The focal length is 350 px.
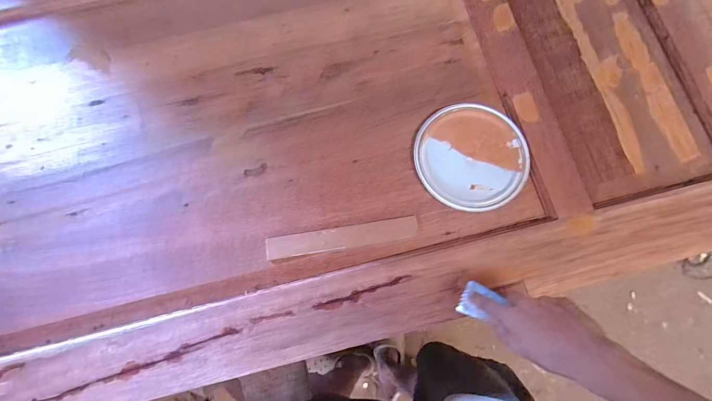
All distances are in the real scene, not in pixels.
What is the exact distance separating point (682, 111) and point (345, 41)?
57.7cm

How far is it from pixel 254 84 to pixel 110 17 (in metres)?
0.324

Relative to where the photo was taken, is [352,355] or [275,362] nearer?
[275,362]

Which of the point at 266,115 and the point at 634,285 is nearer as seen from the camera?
the point at 266,115

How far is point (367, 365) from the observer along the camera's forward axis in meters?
1.225

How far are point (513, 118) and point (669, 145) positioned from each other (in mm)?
252

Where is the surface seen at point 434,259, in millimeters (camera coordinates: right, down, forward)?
(117, 87, 514)

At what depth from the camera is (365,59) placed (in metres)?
0.606

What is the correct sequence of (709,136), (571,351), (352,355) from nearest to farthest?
(571,351) → (709,136) → (352,355)

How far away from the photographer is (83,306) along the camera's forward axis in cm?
51.7

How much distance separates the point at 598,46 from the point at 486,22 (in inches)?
7.80

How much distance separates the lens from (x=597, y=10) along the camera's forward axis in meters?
0.624

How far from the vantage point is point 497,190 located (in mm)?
540

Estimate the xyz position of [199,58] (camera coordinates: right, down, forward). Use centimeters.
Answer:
(-28.2, -25.7, 62.4)

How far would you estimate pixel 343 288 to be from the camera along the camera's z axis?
1.664 feet

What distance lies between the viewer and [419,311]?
1.648 feet

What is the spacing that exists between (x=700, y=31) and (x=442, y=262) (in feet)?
2.013

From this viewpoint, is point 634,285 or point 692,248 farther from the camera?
point 634,285

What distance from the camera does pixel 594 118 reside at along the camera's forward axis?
1.876ft

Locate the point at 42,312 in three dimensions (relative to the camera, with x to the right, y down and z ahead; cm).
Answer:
(-46.6, 16.6, 51.4)

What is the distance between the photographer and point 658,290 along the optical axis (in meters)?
1.334

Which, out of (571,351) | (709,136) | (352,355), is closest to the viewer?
(571,351)

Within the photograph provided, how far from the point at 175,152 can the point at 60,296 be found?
271mm
